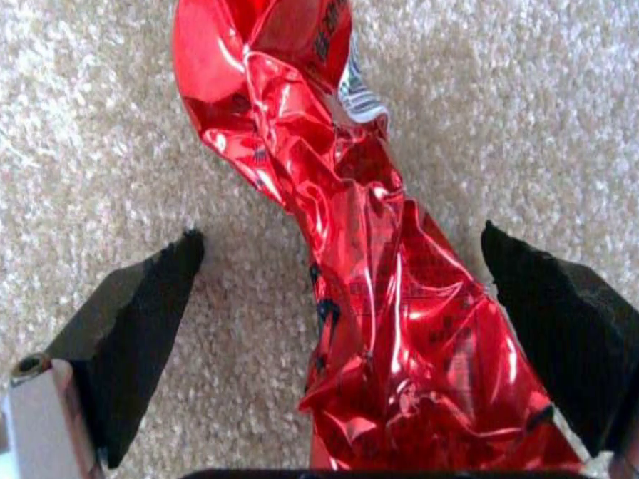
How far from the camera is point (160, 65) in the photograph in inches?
5.09

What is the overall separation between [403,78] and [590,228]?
9.3 centimetres

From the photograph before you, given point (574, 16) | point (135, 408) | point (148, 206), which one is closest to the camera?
point (135, 408)

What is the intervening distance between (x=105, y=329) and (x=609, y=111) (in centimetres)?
19.7

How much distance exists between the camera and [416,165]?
144 mm

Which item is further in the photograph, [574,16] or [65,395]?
[574,16]

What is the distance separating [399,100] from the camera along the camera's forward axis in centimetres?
14.6

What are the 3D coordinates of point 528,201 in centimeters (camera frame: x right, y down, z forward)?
(8.9, -1.2, 14.8)

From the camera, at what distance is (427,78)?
14.8 cm

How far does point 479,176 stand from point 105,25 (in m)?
0.155

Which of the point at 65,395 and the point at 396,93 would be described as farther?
the point at 396,93

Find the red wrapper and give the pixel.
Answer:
(372, 273)

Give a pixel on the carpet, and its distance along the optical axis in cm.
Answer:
(81, 130), 12.7 cm

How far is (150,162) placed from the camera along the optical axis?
127 millimetres

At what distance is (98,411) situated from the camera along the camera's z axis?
2.74 inches

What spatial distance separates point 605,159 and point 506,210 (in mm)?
47

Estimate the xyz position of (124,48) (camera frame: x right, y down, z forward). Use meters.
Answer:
(-0.073, -0.054, 0.129)

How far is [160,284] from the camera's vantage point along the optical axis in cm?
9.7

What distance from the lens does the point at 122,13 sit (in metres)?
0.130
